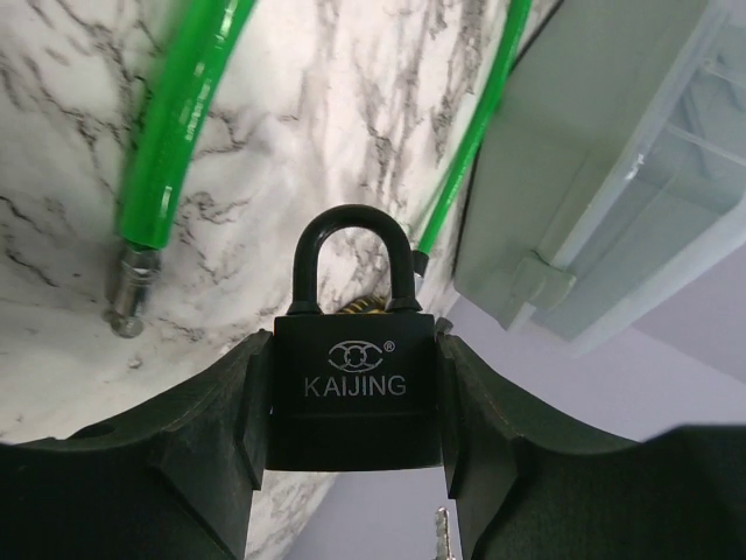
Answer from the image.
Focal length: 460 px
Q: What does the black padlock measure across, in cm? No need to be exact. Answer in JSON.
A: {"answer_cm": 5}
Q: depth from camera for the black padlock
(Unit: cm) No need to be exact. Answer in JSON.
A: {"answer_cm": 13}
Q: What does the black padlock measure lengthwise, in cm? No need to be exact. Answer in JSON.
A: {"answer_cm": 9}
